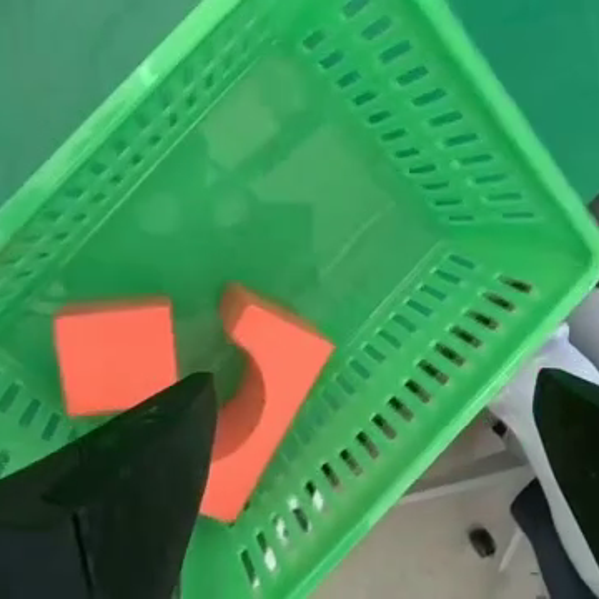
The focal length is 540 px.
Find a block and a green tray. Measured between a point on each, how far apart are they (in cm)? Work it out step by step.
Block: pixel (113, 338), depth ~ 14.1 cm
Green tray: pixel (310, 163), depth ~ 16.9 cm
Difference in the image plane ~ 7.4 cm
Depth difference = 16.9 - 14.1 = 2.8 cm
Distance = sqrt(difference in the image plane**2 + depth difference**2) = sqrt(7.4**2 + 2.8**2) = 7.9 cm
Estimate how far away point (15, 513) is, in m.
0.05
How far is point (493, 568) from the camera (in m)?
1.23
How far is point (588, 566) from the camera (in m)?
0.61
